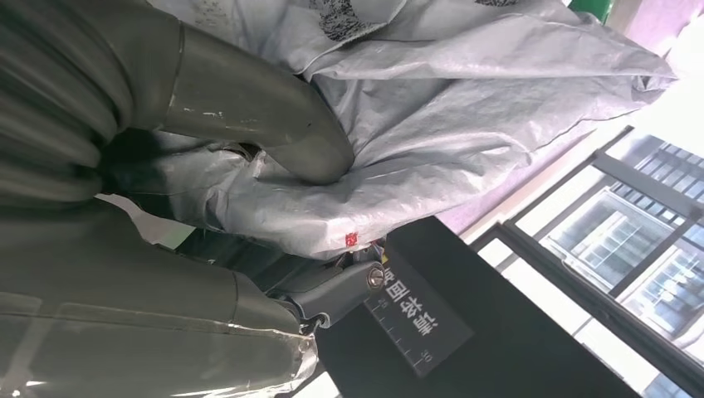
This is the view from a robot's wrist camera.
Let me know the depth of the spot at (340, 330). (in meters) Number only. 0.295
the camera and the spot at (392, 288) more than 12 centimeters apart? Yes.
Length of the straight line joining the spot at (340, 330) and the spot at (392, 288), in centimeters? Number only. 5.5
